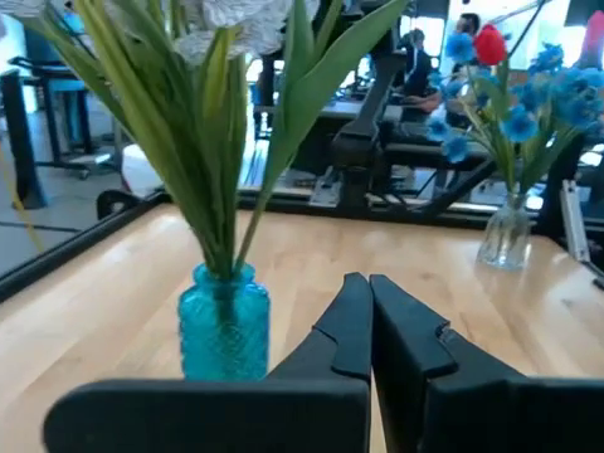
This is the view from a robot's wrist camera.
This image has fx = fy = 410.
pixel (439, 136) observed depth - 48 centimeters.
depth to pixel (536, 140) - 49 centimeters.
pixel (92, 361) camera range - 36 centimeters.
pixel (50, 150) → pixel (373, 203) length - 409 centimeters.
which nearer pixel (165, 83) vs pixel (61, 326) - Pixel (165, 83).
